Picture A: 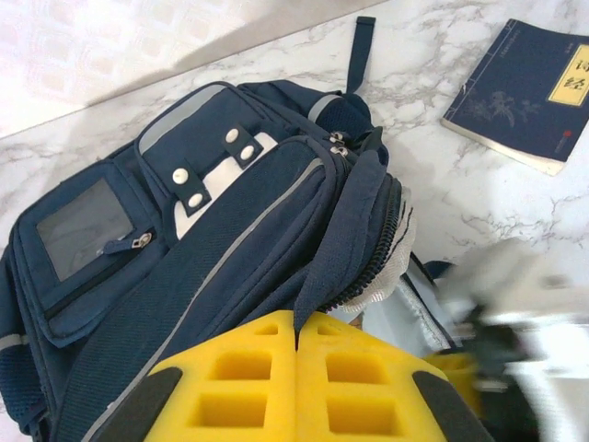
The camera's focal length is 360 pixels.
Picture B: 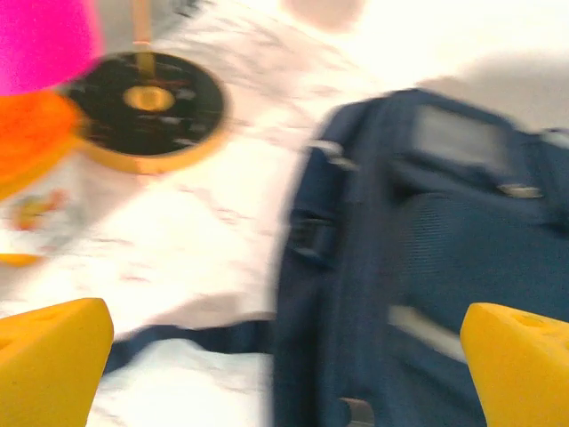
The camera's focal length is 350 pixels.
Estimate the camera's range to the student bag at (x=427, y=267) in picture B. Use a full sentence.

The estimated depth of the student bag at (x=427, y=267) in picture B from the camera is 8.0 in.

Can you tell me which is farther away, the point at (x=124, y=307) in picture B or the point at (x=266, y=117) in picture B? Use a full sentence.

For the point at (x=124, y=307) in picture B versus the point at (x=266, y=117) in picture B, the deeper object is the point at (x=266, y=117) in picture B.

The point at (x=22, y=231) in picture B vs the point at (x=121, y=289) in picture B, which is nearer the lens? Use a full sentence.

From the camera's viewpoint, the closer of the point at (x=22, y=231) in picture B and the point at (x=121, y=289) in picture B is the point at (x=22, y=231) in picture B.

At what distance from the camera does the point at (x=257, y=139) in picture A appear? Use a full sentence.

The z-distance from the camera to the point at (x=257, y=139) in picture A is 13.4 in.

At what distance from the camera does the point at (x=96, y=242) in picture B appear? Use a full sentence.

The depth of the point at (x=96, y=242) in picture B is 10.3 in.

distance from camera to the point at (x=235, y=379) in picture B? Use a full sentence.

Along the camera's viewing axis, the point at (x=235, y=379) in picture B is 8.9 in out.

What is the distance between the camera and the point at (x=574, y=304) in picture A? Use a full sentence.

In camera coordinates, the point at (x=574, y=304) in picture A has a depth of 5.0 in.

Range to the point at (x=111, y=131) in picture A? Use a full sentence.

The image puts the point at (x=111, y=131) in picture A at a depth of 18.3 in.

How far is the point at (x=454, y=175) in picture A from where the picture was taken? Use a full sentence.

By my estimate, the point at (x=454, y=175) in picture A is 15.3 in from the camera.

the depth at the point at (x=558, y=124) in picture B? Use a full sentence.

The point at (x=558, y=124) in picture B is at a depth of 17.6 in.

